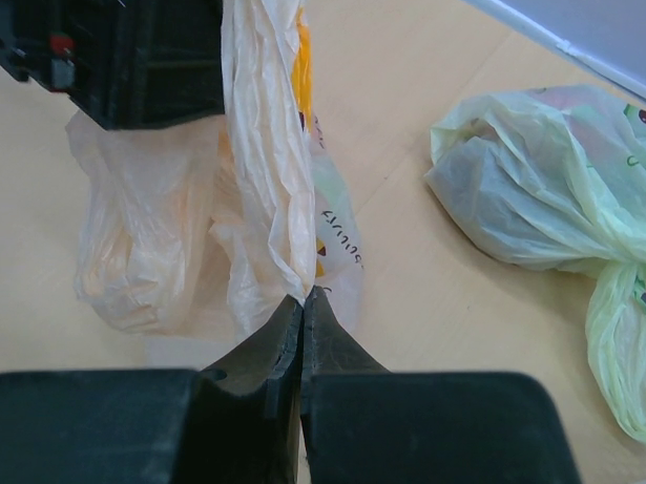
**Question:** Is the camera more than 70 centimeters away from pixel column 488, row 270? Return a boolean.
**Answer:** false

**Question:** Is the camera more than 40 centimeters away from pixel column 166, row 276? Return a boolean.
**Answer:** false

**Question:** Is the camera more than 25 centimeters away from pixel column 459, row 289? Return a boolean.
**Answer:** true

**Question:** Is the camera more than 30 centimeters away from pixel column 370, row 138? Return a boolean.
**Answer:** true

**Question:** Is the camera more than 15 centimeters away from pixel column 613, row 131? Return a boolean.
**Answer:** true

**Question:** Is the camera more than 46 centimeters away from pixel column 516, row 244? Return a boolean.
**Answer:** false

